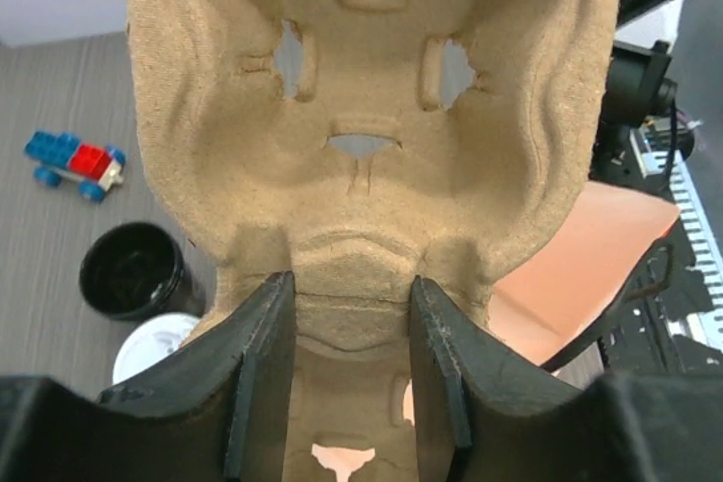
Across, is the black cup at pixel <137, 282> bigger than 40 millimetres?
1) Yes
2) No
1

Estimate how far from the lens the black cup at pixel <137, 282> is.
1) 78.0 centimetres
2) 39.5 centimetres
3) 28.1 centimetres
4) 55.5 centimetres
4

